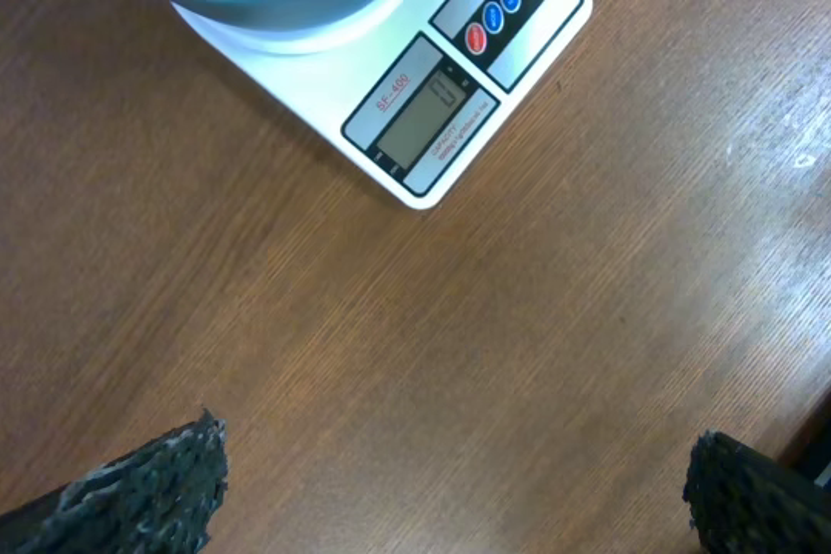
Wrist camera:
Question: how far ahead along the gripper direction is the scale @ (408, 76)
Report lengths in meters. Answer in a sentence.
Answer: The scale @ (408, 76) lies ahead of the gripper tips, along the gripper axis, by 0.208 m.

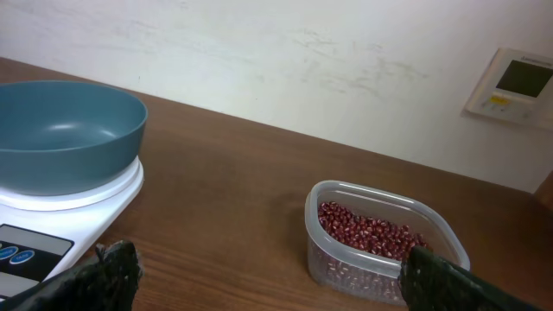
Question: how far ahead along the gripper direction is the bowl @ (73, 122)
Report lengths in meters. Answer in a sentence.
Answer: The bowl @ (73, 122) lies ahead of the gripper tips, along the gripper axis, by 0.264 m.

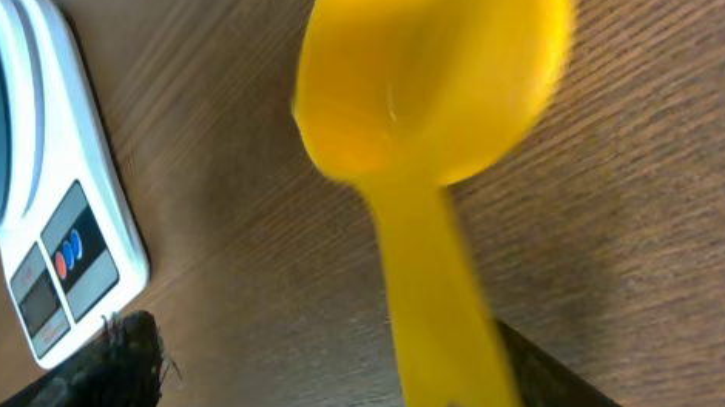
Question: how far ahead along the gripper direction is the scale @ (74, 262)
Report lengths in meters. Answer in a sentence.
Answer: The scale @ (74, 262) lies ahead of the gripper tips, along the gripper axis, by 0.140 m.

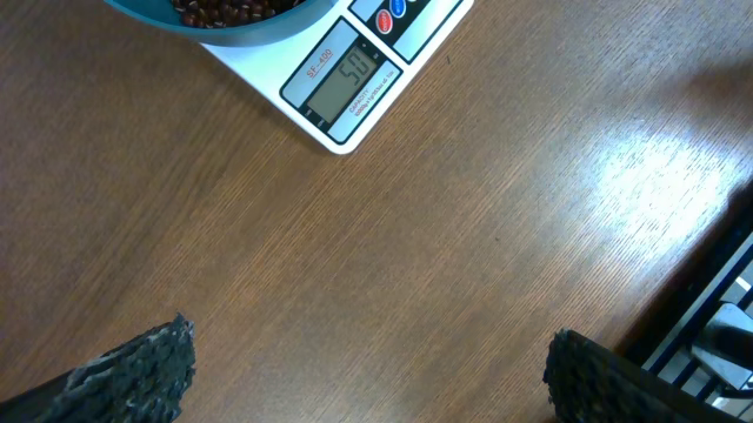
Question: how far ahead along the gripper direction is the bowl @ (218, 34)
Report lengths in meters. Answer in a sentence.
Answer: The bowl @ (218, 34) lies ahead of the gripper tips, along the gripper axis, by 0.126 m.

